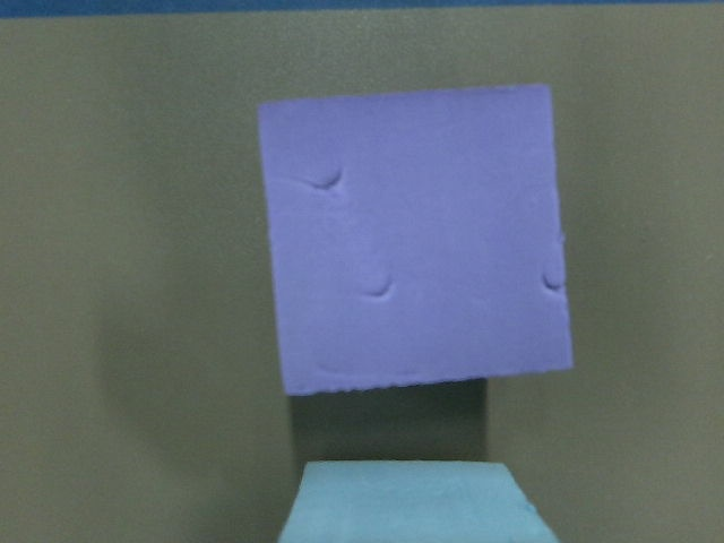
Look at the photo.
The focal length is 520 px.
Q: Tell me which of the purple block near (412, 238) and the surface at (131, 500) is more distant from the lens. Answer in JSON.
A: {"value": "surface at (131, 500)"}
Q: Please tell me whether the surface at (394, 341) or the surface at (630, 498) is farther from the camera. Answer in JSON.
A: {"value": "surface at (630, 498)"}
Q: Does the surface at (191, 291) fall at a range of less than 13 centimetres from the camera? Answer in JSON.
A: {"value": false}
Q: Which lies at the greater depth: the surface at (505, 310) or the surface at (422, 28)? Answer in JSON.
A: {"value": "surface at (422, 28)"}
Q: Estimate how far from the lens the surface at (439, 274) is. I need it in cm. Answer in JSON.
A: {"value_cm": 10.8}
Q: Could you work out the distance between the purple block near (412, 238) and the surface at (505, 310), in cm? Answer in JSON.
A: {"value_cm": 2.5}
